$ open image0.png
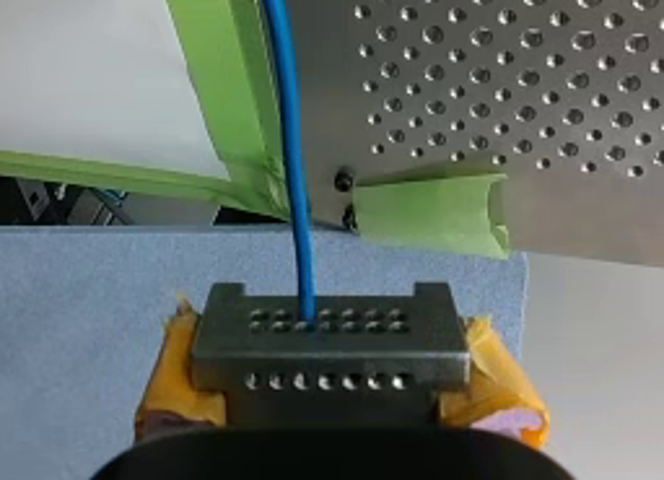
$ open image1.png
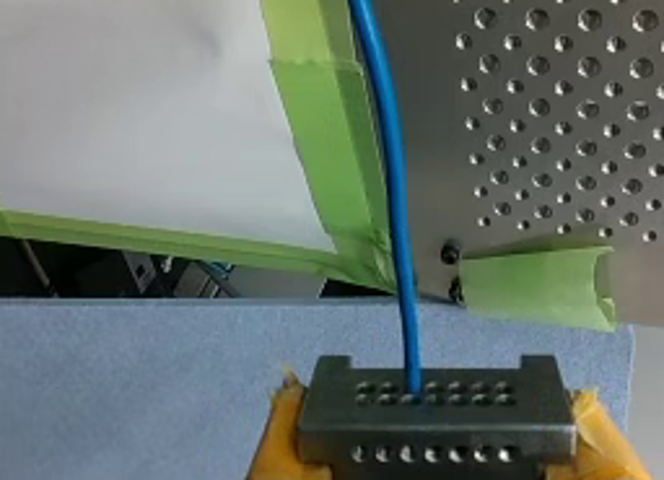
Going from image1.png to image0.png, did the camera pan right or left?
Right.
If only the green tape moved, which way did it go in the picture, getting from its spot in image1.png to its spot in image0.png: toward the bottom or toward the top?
Toward the top.
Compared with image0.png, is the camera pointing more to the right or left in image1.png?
Left.
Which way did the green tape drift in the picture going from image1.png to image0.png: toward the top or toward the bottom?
Toward the top.
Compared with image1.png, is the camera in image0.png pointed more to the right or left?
Right.
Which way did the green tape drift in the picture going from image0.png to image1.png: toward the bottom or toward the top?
Toward the bottom.
